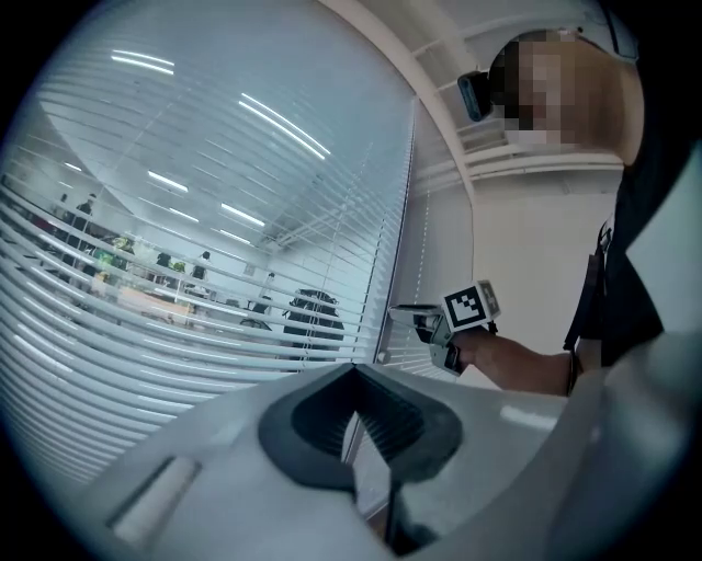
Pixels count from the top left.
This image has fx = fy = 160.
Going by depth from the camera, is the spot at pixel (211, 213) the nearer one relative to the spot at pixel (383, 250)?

Yes

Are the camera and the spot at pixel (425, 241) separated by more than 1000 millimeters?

No

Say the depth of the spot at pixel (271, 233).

224 millimeters, roughly.

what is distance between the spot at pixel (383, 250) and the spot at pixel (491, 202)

~1754 millimeters

